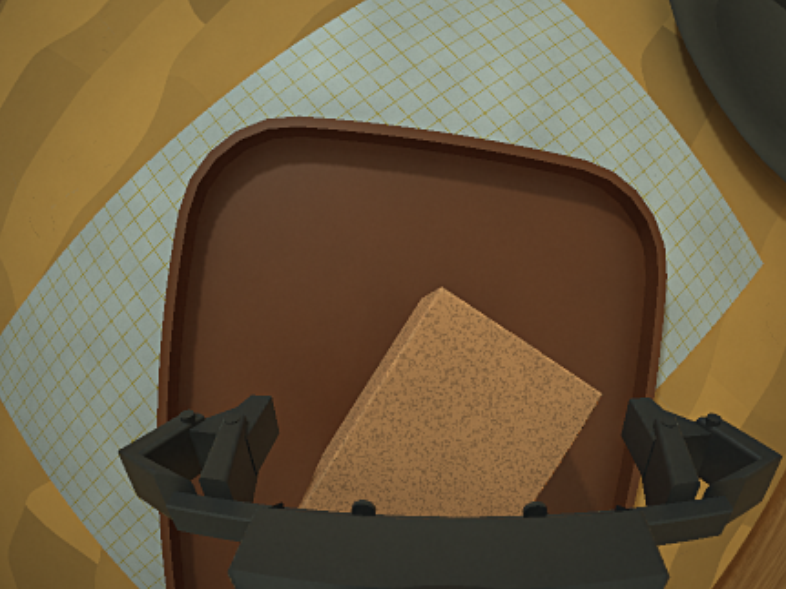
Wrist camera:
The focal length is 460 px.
Operator: How far is the tray at (347, 272) in front of your fingers, counting only the gripper's forward direction, in inches?
Robot: approx. 3.0 in
Operator: Measure the sideways offset of pixel (400, 170) from the jaws. Report lengths in inches.
Robot: 0.9 in left
Operator: How far should you strafe to line up with the tray at (347, 272), in inches?
Robot: 1.8 in left
Operator: Forward distance along the gripper's pointing direction, fingertips to pixel (194, 577), in inches?
Robot: approx. 0.3 in
Operator: How far in front of the tool tip does pixel (400, 170) sit along the approach axis, ignoring sideways offset, in inches?
Robot: approx. 3.8 in
Operator: How far does the hand need to go straight ahead to be even with pixel (289, 502), in inches?
Robot: approx. 1.3 in
